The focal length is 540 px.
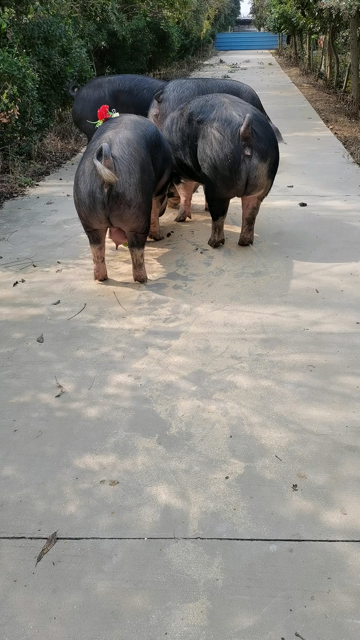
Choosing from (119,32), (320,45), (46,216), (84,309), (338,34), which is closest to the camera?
(84,309)

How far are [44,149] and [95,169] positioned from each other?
4.72 meters

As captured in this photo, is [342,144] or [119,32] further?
[119,32]

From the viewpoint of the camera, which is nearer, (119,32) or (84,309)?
(84,309)

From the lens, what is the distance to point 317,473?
93.3 inches

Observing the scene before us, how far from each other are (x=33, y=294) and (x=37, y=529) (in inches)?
85.8

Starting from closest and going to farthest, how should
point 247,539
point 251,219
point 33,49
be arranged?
point 247,539 < point 251,219 < point 33,49

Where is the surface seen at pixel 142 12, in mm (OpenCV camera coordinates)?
(-879, -7140, 12477)

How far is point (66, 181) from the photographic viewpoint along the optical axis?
6.85 m

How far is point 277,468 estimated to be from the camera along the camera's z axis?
94.5 inches

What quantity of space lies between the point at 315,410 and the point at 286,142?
6.86 m

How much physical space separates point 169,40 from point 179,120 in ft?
46.0

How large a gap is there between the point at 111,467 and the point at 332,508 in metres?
0.97

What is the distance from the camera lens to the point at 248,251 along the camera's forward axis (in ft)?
15.2

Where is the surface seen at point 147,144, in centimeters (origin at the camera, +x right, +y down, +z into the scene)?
(-24, -130, 398)

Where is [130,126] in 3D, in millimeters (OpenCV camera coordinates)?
(-367, -1437, 3982)

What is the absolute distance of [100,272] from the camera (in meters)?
4.11

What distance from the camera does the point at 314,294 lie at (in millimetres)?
3875

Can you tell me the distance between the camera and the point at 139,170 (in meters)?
3.69

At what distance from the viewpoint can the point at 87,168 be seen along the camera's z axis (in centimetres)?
364

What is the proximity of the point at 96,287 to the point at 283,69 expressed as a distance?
20931mm

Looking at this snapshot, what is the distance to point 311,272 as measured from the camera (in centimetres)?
421

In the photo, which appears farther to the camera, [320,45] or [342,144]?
[320,45]
